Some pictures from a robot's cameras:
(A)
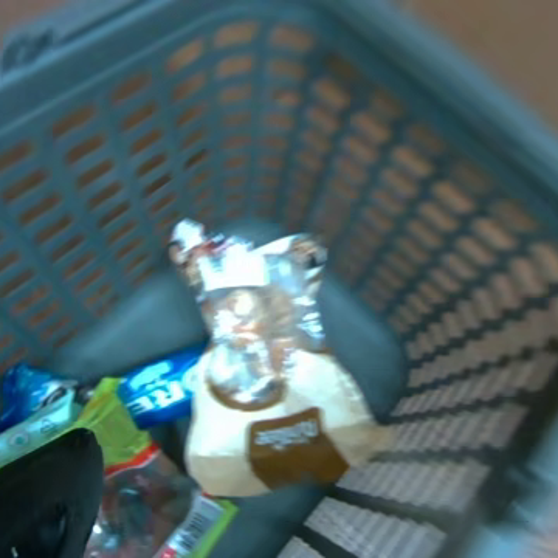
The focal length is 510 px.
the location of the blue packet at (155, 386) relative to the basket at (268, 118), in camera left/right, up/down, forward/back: 9 cm left, 20 cm down and 2 cm forward
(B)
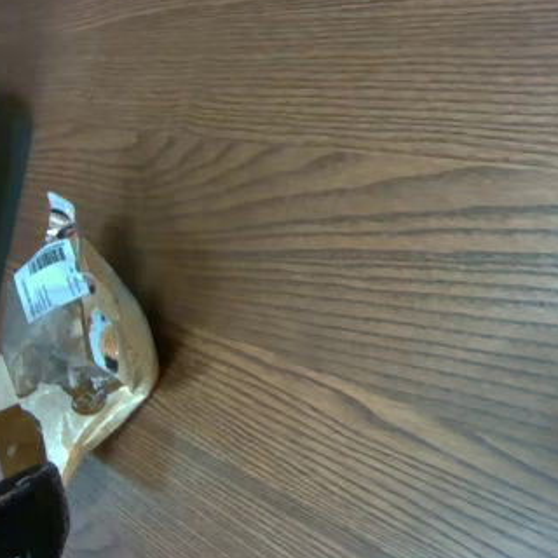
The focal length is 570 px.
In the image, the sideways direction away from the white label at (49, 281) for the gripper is right.
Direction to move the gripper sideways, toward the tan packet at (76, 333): left.
